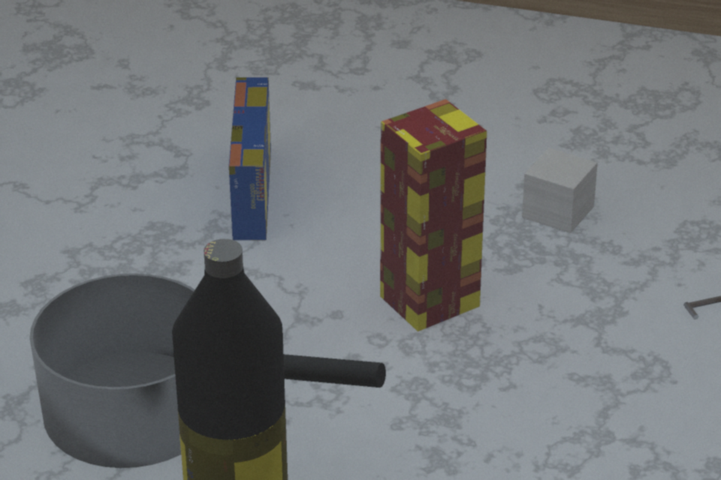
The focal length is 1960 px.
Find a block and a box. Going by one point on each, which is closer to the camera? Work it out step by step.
Block: pixel (559, 190), depth ≈ 203.9 cm
Box: pixel (432, 213), depth ≈ 185.2 cm
Compare the depths: 185.2 < 203.9
Answer: box
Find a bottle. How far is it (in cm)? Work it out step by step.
Location: (230, 376)
Opposite edges: (174, 362), (283, 358)
Size in the image = √((283 - 174)² + (362 - 358)²) = 109 px
True size ≈ 8.6 cm
Distance = focal length · true size / size in the image = 1960 · 8.6 / 109 = 154.6 cm
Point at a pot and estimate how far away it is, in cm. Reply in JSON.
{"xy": [131, 352], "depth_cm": 189.6}
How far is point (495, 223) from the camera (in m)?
2.078
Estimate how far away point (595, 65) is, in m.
2.343
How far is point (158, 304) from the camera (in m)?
1.861
